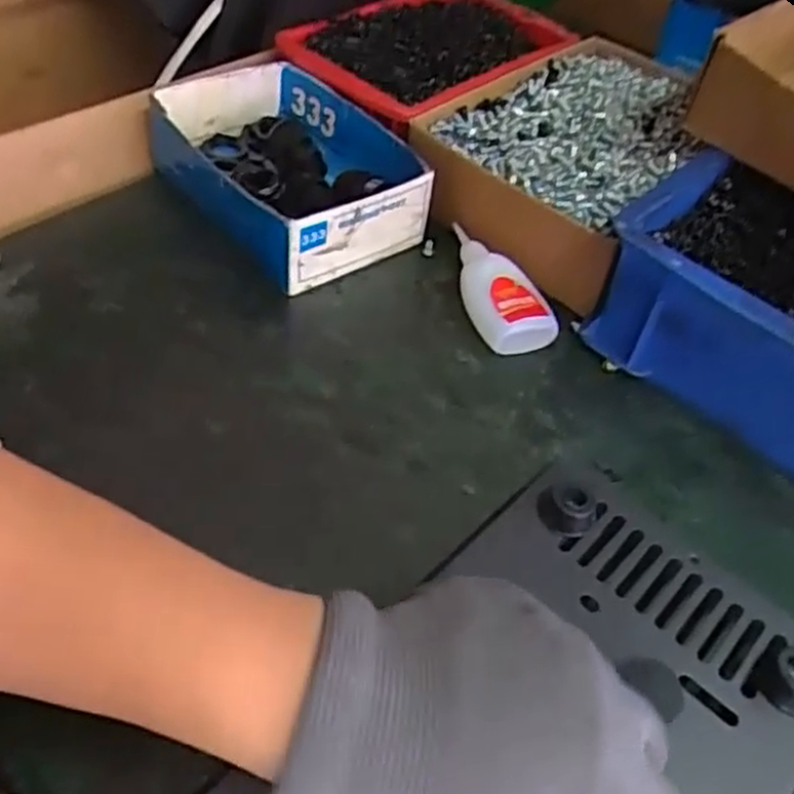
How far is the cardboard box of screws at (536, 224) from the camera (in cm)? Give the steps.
Edges: (632, 50), (545, 294)
True size ≈ 17.6 cm
Size in pixels = √((632 − 545)² + (294 − 50)²) = 259 px
Focal length ≈ 790 px
Depth = focal length × true size / size in pixels = 790 × 17.6 / 259 = 53.7 cm
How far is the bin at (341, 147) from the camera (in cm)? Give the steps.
Edges: (195, 78), (384, 258)
True size ≈ 16.5 cm
Size in pixels = √((384 − 195)² + (258 − 78)²) = 261 px
Depth = focal length × true size / size in pixels = 790 × 16.5 / 261 = 49.9 cm
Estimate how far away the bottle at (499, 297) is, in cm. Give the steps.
Edges: (452, 223), (545, 347)
True size ≈ 9.1 cm
Size in pixels = √((545 − 452)² + (347 − 223)²) = 155 px
Depth = focal length × true size / size in pixels = 790 × 9.1 / 155 = 46.4 cm
